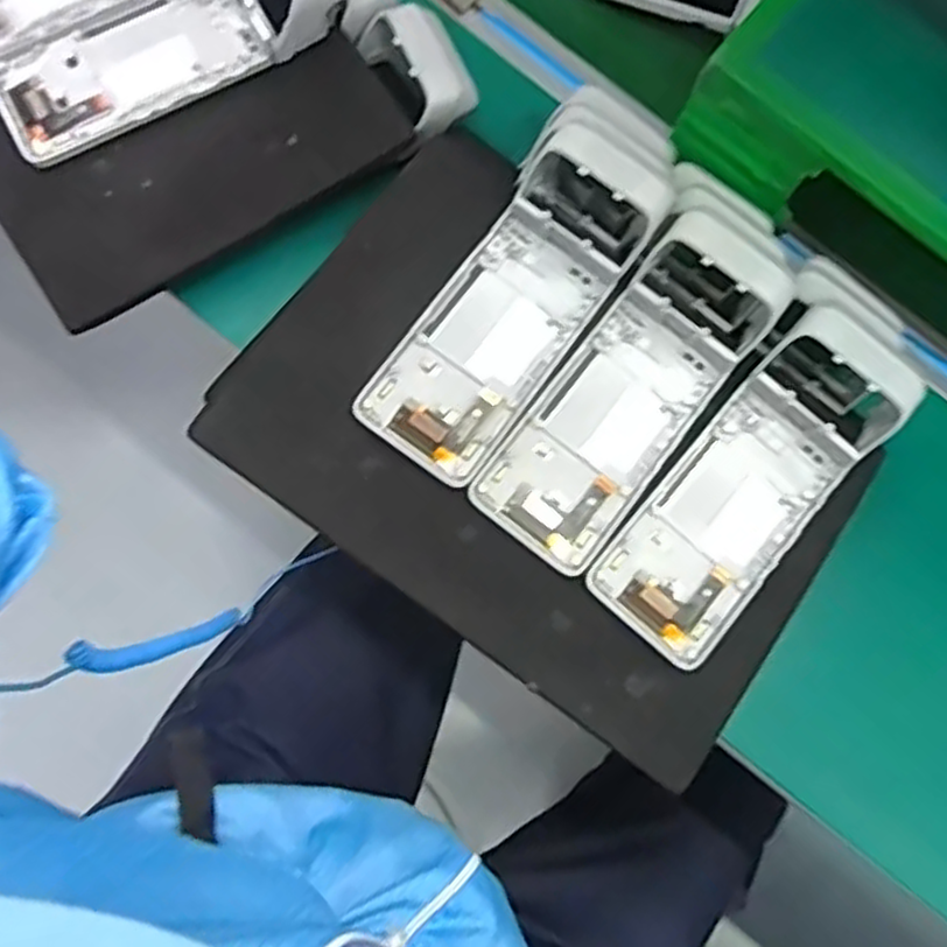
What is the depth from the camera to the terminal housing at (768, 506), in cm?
49.1
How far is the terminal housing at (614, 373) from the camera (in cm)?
49.3
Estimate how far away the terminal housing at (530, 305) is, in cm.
49.3
